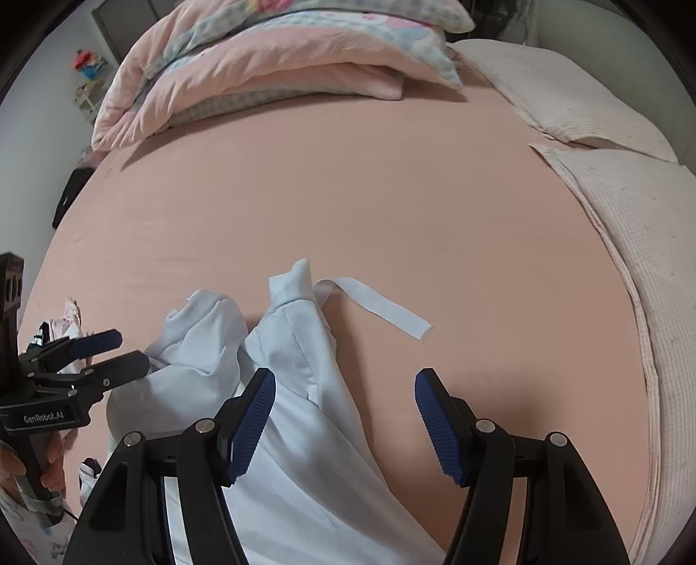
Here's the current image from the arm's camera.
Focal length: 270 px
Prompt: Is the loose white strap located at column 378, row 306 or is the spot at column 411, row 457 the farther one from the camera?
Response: the loose white strap located at column 378, row 306

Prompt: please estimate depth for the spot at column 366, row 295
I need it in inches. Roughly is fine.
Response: 8in

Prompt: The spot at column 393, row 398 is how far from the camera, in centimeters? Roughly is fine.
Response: 18cm

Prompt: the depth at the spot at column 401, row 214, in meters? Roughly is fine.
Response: 0.24m

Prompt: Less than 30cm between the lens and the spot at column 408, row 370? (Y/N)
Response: Y

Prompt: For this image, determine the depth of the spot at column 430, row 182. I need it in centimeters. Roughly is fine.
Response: 25cm

